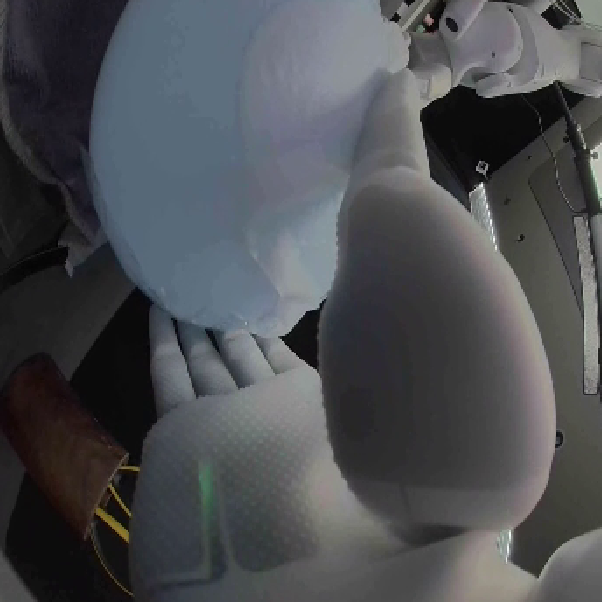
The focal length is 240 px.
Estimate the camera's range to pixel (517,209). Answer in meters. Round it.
1.54 m
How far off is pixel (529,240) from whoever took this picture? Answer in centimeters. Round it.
133 cm
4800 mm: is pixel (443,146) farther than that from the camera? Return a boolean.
False
